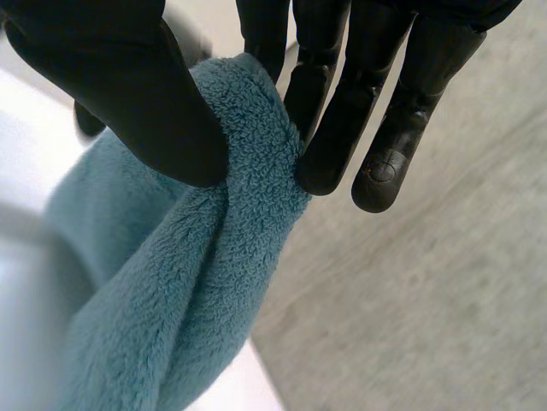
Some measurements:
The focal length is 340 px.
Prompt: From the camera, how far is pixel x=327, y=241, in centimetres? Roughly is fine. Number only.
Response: 73

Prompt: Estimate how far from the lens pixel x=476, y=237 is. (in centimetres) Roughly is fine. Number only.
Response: 61

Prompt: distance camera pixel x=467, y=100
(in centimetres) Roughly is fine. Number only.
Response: 69

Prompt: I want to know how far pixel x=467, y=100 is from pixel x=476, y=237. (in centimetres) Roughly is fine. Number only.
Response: 29

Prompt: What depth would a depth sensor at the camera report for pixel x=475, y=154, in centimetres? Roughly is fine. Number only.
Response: 65

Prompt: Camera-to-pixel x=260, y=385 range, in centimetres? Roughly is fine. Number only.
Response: 65

